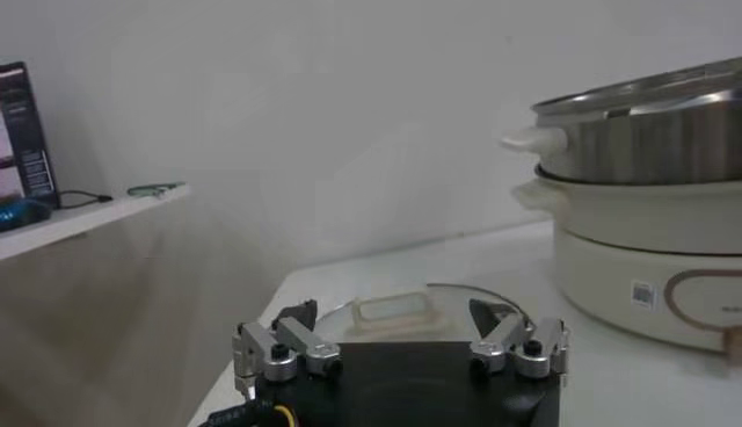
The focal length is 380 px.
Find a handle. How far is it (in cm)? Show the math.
Location: (545, 142)
Endpoints: (501, 142), (567, 142)
Size in pixels = 567 − 501 = 66 px
Physical size ≈ 6.5 cm
Distance = focal length × physical size ÷ size in pixels = 380 × 6.5 ÷ 66 = 37.4 cm
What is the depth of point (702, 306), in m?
0.295
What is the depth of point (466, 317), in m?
0.450
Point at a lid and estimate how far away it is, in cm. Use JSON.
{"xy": [712, 78], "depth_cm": 25.5}
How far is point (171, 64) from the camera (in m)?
0.701
